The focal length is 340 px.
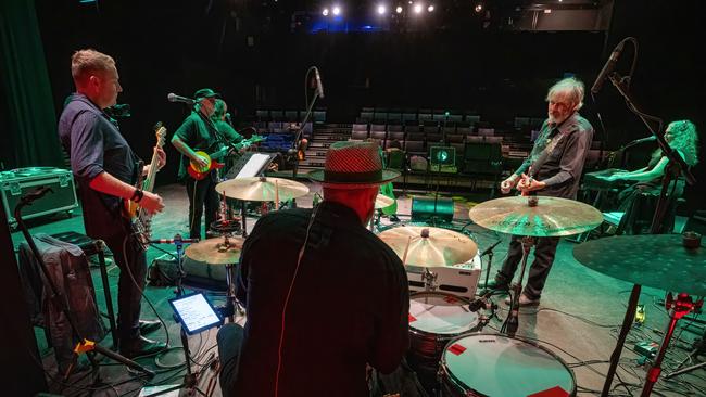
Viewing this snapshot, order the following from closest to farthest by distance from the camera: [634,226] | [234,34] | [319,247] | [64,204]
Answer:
[319,247]
[634,226]
[64,204]
[234,34]

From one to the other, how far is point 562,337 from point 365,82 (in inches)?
519

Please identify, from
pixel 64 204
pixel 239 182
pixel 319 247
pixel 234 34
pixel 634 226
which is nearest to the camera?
pixel 319 247

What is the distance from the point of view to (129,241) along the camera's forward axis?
246 centimetres

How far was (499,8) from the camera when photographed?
43.1 ft

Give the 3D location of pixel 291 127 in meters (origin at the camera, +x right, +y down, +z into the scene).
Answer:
(-1.66, -1.93, 9.34)

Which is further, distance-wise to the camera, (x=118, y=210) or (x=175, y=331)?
(x=175, y=331)

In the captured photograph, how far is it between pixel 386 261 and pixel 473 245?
117 centimetres

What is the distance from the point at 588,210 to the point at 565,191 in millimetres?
1244

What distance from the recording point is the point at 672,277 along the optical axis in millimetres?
1360

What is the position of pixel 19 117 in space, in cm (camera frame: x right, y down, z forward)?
(-576, -139, 593)

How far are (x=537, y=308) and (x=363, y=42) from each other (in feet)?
42.6

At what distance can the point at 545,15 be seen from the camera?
14.5 metres

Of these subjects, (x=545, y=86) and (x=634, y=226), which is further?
(x=545, y=86)

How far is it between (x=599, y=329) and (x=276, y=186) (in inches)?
126

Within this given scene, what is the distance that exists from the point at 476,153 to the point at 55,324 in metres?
7.55

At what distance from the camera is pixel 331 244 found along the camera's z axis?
117cm

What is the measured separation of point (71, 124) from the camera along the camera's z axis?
2184 millimetres

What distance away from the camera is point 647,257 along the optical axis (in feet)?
4.91

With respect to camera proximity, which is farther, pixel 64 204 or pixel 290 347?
pixel 64 204

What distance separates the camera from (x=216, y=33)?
1137 centimetres

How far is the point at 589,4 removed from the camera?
13414mm

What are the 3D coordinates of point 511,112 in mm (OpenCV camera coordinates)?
(6249, -3414, 13609)
